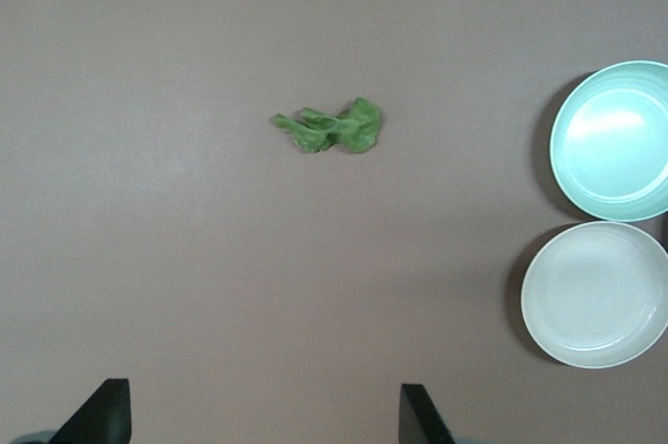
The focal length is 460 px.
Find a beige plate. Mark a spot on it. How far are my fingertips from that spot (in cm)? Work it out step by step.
Where the fingertips would meet: at (265, 405), depth ≈ 16.4 cm
Beige plate: at (596, 294), depth ≈ 61.0 cm
Forward = object depth − fingertip depth = 61.0 − 16.4 = 44.6 cm
Right of the fingertips ≈ 41.5 cm
Down from the fingertips ≈ 2.1 cm
Straight-line distance = √(forward² + right² + down²) = √(44.6² + 41.5² + 2.1²) = 61.0 cm
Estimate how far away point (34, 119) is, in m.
0.617
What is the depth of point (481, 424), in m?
0.645
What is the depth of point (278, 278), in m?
0.631
